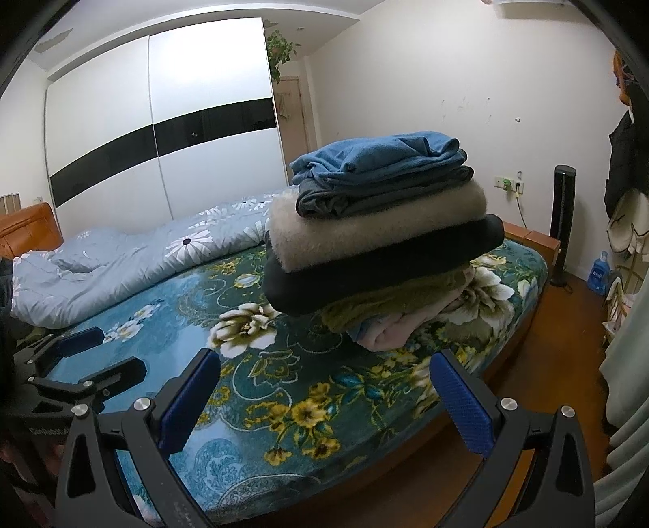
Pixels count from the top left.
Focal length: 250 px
### farther from camera: the bed at (x=284, y=386) or the point at (x=143, y=358)?
1. the bed at (x=284, y=386)
2. the point at (x=143, y=358)
2

### Is the point at (x=351, y=333) nearer to the camera than the point at (x=312, y=89), or the other way round?
1. the point at (x=312, y=89)
2. the point at (x=351, y=333)
2

### How far back from the lens is the point at (x=368, y=141)?
1. 138 mm
2. 296 mm
3. 636 mm
2

